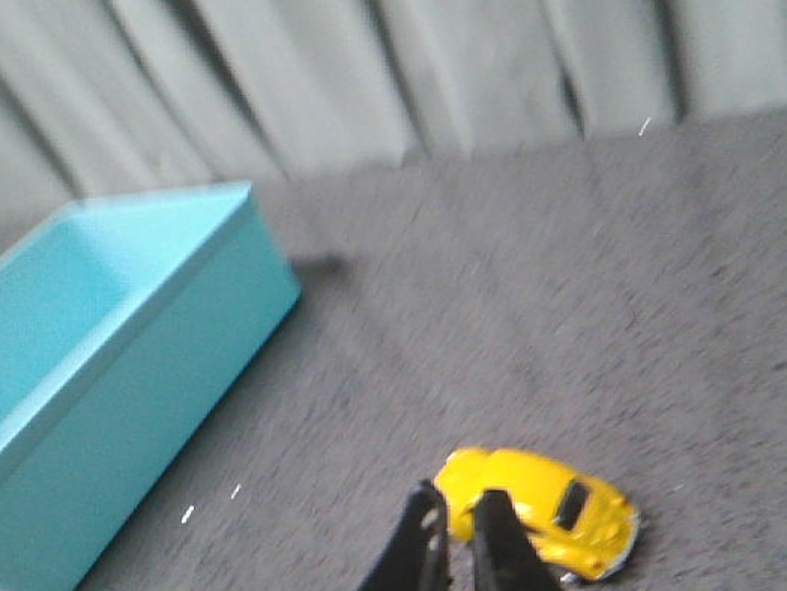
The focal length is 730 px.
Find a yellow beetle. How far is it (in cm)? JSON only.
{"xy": [581, 524], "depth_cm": 32.3}
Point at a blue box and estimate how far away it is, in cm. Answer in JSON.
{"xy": [158, 324], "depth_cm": 48.2}
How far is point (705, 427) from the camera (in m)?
0.372
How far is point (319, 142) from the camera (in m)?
0.777
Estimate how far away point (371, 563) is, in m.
0.382
